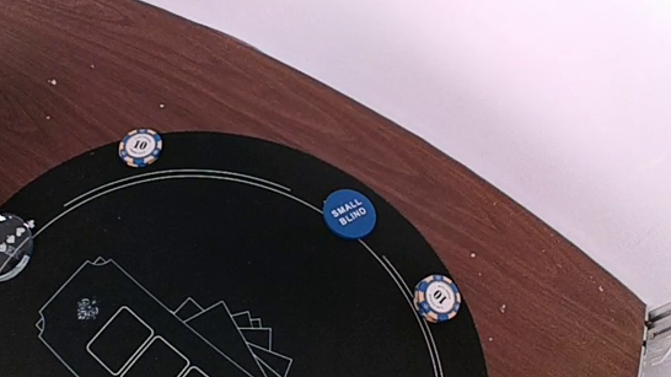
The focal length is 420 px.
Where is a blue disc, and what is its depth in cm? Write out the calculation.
Position in the image: (349, 213)
Edge pixels: (323, 214), (375, 214)
Size in the image = 375 - 323 = 52 px
Actual size: about 4.7 cm
Distance from the camera = focal length * actual size / size in the image = 420 * 4.7 / 52 = 38.0 cm
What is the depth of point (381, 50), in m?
0.38
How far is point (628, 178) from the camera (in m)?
0.32
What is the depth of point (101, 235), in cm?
32.4
